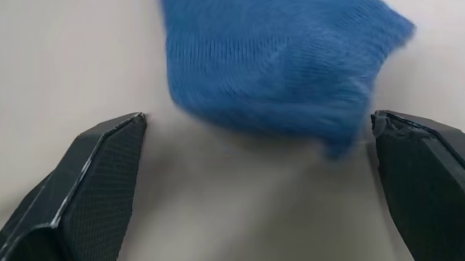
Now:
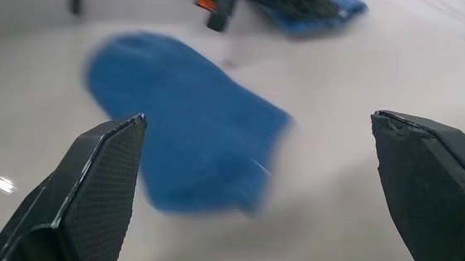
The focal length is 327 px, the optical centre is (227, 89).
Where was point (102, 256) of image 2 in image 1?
on the gripper
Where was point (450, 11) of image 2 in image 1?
out of view
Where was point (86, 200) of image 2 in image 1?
on the gripper
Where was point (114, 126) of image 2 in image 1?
on the gripper
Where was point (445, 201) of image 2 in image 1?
on the gripper
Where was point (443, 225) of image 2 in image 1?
on the gripper
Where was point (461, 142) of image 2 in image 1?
on the gripper
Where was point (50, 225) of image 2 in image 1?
on the gripper
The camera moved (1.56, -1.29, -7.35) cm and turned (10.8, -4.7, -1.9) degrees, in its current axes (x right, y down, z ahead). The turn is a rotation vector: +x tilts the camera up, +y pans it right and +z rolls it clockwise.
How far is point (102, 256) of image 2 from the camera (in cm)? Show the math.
In image 1: it moves with the camera, so can't triangulate
Depth by eye ≈ 6.9 cm
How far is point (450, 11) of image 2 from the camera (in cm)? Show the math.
In image 1: out of view, so can't triangulate
Depth by eye ≈ 27.2 cm
